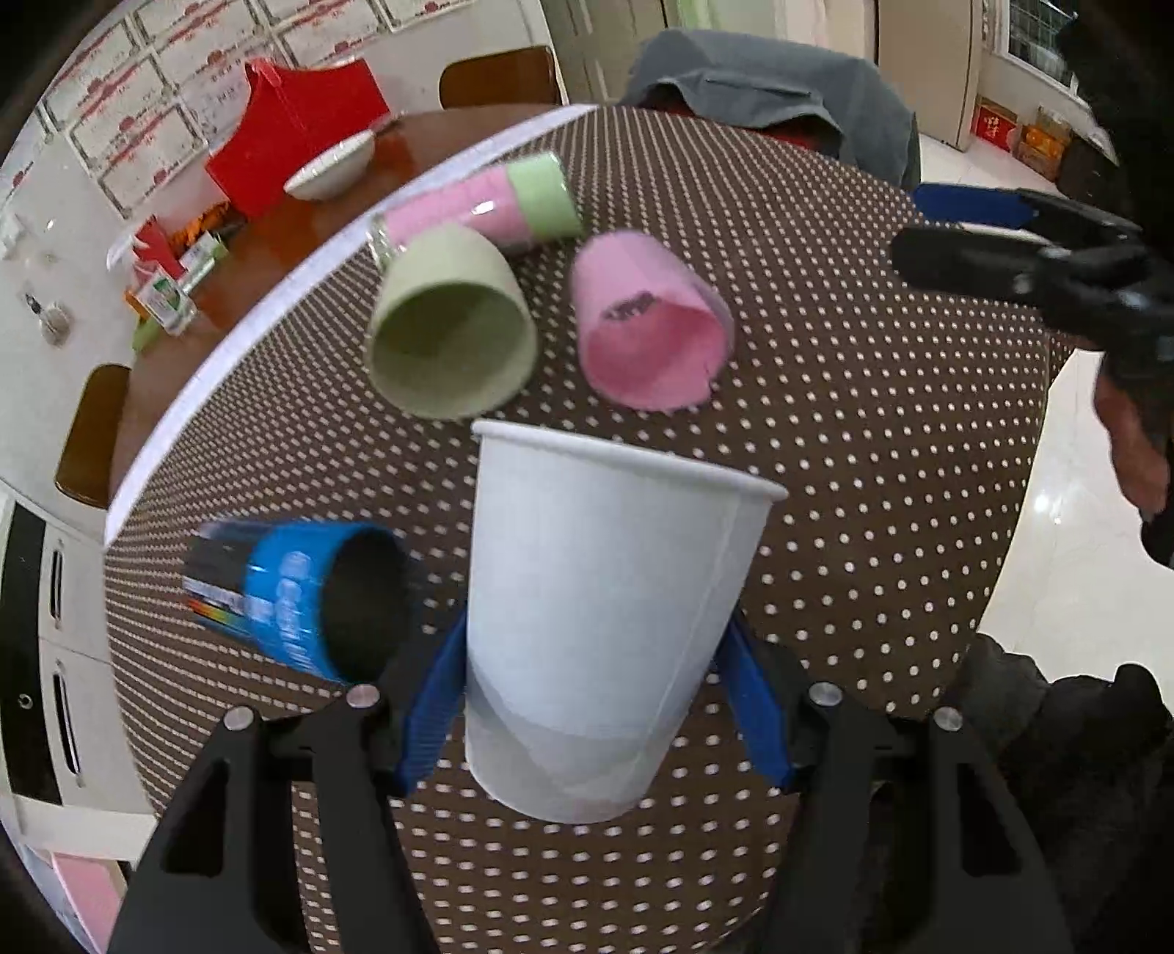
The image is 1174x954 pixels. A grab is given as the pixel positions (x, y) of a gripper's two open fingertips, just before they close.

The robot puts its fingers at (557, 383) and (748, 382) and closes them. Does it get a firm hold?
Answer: No

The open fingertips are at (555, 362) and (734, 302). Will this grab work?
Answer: Yes

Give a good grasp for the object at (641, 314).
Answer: [[559, 319], [736, 300]]

